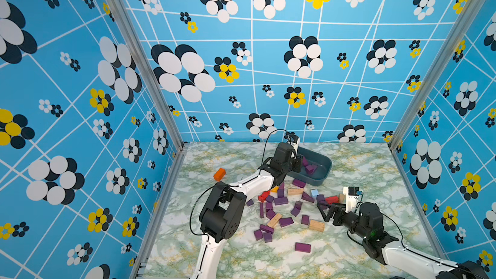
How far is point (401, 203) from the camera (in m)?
0.998
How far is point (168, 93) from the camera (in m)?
1.028
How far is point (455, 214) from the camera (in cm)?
85.1
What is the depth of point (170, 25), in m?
0.816
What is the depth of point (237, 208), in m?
0.556
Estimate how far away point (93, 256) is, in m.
0.685
